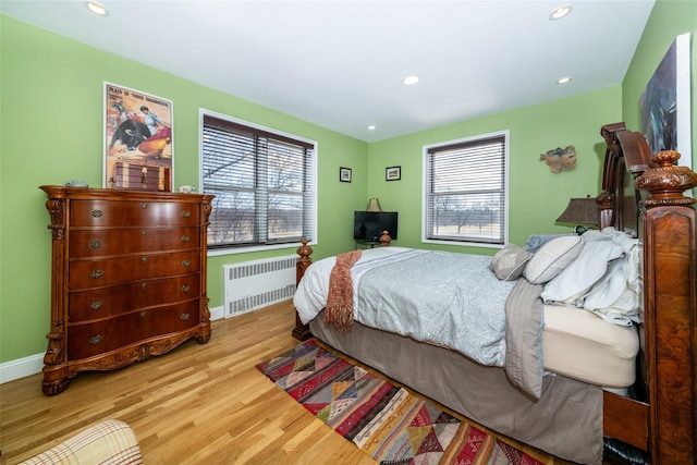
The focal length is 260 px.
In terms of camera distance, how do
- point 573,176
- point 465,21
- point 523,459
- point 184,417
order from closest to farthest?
1. point 523,459
2. point 184,417
3. point 465,21
4. point 573,176

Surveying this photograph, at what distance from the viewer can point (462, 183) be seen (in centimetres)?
385

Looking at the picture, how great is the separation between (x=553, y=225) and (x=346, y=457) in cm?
327

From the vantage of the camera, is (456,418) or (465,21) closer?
(456,418)

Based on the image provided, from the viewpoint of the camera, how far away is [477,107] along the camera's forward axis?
3.26 m

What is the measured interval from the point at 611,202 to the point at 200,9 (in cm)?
362

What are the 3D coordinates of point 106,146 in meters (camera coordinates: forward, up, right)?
(2.21, 0.73, -2.06)

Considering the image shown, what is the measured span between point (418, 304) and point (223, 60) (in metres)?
2.66

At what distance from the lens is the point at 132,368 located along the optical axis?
2.03 meters

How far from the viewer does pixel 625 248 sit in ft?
4.08

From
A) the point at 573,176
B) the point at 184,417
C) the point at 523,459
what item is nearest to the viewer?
the point at 523,459

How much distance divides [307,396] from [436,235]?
3.09 metres

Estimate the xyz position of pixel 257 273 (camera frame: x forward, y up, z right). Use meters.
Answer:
(3.27, -0.52, -1.15)

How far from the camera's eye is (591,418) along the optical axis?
3.93 feet

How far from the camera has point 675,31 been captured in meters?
1.41

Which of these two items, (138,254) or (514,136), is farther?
(514,136)

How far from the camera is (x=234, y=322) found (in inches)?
114

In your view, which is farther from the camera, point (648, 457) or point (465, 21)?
point (465, 21)

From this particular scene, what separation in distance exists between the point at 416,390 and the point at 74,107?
3383 mm

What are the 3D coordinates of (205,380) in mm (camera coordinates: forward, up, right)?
(1892, -1080, -1044)

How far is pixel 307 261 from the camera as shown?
8.18 ft

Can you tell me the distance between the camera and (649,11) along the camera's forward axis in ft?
5.77

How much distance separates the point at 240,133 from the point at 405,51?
2.06 meters
